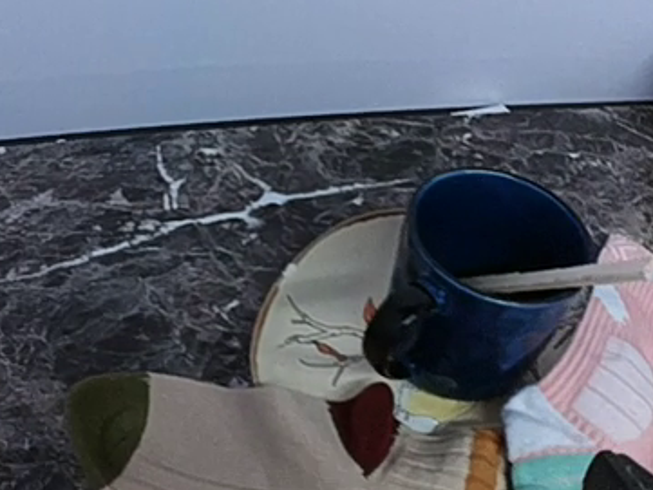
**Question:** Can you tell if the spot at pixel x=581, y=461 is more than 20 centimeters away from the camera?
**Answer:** Yep.

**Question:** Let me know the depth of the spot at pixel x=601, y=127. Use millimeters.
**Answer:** 524 millimeters.

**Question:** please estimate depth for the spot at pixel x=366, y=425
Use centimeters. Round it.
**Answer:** 28 centimeters.

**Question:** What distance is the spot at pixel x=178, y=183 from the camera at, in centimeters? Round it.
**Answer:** 42 centimeters.

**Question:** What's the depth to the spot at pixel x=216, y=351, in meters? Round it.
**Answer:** 0.33 meters.

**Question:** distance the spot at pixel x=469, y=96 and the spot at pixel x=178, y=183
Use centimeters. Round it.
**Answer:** 28 centimeters.

